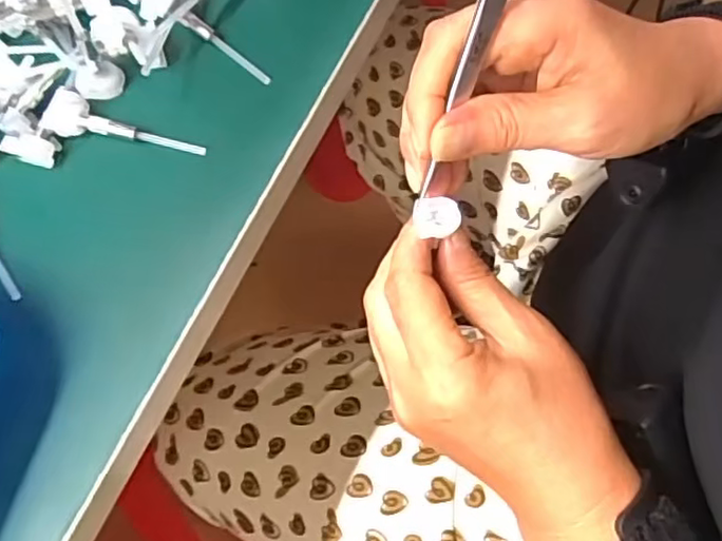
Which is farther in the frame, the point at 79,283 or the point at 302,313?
the point at 302,313

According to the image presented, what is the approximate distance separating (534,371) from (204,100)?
18.3 centimetres

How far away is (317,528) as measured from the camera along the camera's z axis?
463 mm

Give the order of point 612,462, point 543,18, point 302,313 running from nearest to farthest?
point 543,18, point 612,462, point 302,313

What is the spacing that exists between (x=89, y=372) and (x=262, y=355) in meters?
0.28

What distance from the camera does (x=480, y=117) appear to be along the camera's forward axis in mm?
231

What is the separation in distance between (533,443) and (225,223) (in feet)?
0.50

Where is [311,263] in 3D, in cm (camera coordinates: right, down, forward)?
(-6.0, -1.3, 87.5)

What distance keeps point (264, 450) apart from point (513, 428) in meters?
0.29

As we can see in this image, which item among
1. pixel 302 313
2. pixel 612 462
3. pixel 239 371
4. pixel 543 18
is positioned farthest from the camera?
pixel 302 313

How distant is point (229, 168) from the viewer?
286 millimetres

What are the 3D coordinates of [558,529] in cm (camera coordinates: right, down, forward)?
(7.5, 9.6, 24.8)

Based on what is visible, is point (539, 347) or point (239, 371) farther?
point (239, 371)

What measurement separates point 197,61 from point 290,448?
0.941 feet

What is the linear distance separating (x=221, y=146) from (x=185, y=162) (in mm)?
17

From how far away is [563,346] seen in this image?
25.0 cm

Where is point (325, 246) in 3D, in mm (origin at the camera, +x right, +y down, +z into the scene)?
(-43, -35, 876)

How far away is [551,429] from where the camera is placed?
0.24 meters

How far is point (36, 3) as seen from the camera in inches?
11.65

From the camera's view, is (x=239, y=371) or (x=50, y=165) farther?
(x=239, y=371)

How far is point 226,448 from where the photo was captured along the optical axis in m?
0.51

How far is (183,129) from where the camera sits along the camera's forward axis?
0.965 ft

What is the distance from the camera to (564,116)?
22.9 cm
